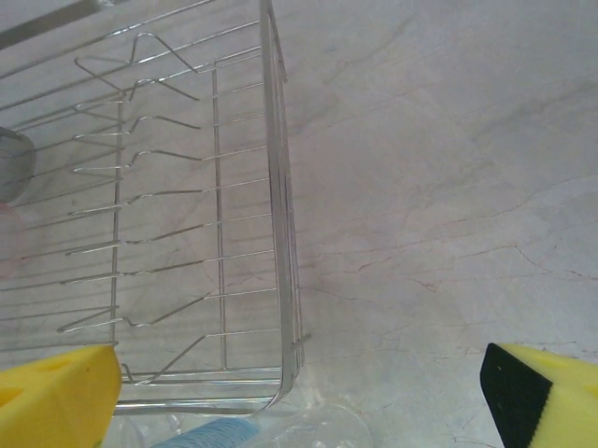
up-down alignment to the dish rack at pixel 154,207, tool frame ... Down: 7 cm
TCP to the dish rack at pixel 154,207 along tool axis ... 27 cm
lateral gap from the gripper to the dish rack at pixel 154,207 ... Left: 14 cm
